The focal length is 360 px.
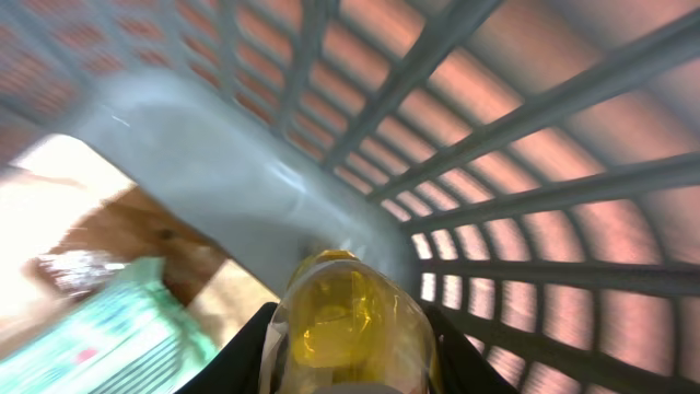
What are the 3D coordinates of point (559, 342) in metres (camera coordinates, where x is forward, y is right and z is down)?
(0.132, 0.078, 0.054)

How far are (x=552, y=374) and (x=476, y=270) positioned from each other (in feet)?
0.188

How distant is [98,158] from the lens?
195 millimetres

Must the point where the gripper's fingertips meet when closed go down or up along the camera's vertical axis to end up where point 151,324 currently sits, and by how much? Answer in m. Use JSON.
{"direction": "down", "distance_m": 0.028}

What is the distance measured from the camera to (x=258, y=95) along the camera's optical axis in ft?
0.605

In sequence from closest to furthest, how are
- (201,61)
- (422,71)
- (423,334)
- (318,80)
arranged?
1. (423,334)
2. (422,71)
3. (318,80)
4. (201,61)

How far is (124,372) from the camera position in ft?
0.537

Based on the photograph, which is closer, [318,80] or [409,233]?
[318,80]

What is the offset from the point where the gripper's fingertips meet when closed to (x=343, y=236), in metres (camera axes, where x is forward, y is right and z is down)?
(0.134, -0.004, -0.009)

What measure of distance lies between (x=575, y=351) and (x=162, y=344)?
0.179m

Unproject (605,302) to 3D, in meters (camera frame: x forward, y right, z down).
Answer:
(0.119, 0.086, 0.035)

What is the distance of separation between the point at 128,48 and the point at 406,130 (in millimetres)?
151

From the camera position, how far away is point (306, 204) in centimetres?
22.6

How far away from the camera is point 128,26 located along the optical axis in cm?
16.9

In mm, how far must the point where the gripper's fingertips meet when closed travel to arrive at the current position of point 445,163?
81

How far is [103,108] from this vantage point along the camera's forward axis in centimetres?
19.8

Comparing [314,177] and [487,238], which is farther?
[314,177]

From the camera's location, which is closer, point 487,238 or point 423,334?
point 423,334

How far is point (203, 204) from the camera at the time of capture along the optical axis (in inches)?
8.28

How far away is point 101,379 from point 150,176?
104 mm

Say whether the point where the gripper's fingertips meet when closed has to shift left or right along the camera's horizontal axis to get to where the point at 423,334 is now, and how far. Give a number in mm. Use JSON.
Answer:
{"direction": "right", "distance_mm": 17}

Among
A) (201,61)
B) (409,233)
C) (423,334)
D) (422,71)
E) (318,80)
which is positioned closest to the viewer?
(423,334)

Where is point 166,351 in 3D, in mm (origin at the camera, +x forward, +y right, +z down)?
(173, -90, 75)

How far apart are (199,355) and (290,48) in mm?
156

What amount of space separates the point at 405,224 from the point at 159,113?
16.3 cm

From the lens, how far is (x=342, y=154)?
0.191 m

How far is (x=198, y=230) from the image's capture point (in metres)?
0.207
